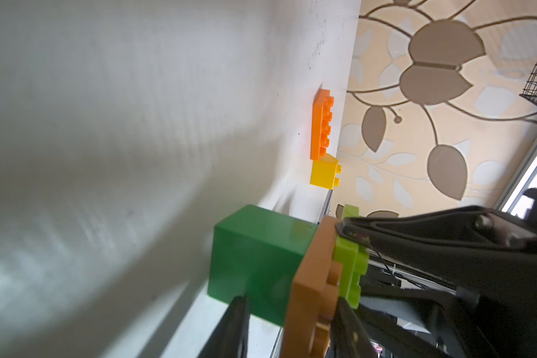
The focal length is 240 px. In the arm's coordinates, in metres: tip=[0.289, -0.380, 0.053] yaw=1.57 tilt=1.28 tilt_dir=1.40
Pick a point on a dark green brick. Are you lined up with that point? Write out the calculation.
Dark green brick: at (255, 253)
Going straight down, the gripper lands at: (268, 302)
Error right in the picture: about 0.007 m, after correcting for the viewing angle (in raw pixels, the point is left of the landing spot)
Error up in the picture: about 0.018 m
Picture right, in the arm's axes = (cos(yaw), sin(yaw)) = (cos(1.57), sin(1.57)) = (0.001, 1.000)
Picture up, in the arm's axes = (-sin(yaw), cos(yaw)) = (-1.000, 0.001)
Move = error right * picture right + error up * picture up = 0.007 * (0.001, 1.000) + 0.018 * (-1.000, 0.001) = (-0.018, 0.007) m
New position = tip + move = (0.289, -0.380) + (-0.018, 0.007) = (0.271, -0.373) m
Distance to move = sqrt((-0.018)^2 + 0.007^2) = 0.019 m
Lined up (within 0.02 m)? 0.019 < 0.02, so yes
